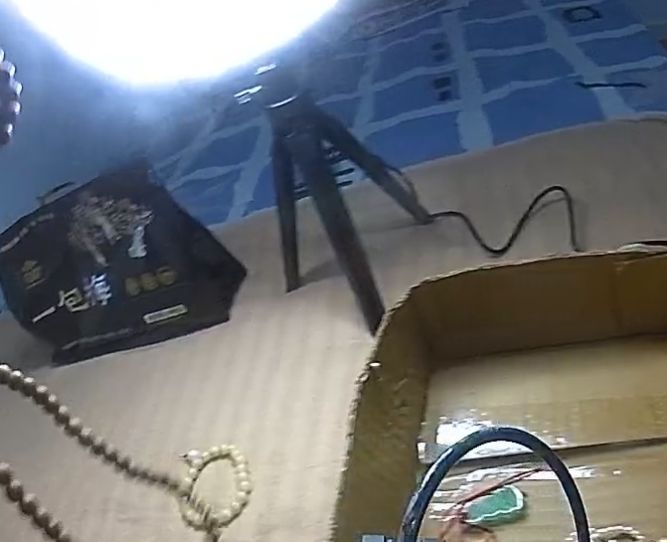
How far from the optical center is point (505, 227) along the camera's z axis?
474 millimetres

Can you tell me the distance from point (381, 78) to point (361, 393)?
70.1 cm

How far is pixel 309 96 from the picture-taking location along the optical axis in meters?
0.412

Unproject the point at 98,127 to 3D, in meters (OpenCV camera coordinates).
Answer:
(-0.497, -0.320, 1.217)

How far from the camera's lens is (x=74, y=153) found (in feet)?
3.704

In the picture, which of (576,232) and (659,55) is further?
(659,55)

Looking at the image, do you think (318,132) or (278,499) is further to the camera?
(318,132)

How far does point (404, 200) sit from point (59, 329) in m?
0.368

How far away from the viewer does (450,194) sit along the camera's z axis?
0.540 m

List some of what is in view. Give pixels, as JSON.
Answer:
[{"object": "pale bracelet", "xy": [216, 482]}, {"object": "thin dark bangle", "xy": [571, 496]}]

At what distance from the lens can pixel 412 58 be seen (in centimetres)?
93.1

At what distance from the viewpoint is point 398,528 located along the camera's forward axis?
28.5 cm

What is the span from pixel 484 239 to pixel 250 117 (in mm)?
617

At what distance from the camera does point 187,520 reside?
37.1 centimetres

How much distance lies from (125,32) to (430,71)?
0.567 metres

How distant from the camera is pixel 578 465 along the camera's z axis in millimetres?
284

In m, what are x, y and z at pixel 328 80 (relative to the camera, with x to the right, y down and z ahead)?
(-0.013, -0.323, 0.996)

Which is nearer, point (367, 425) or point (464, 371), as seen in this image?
point (367, 425)
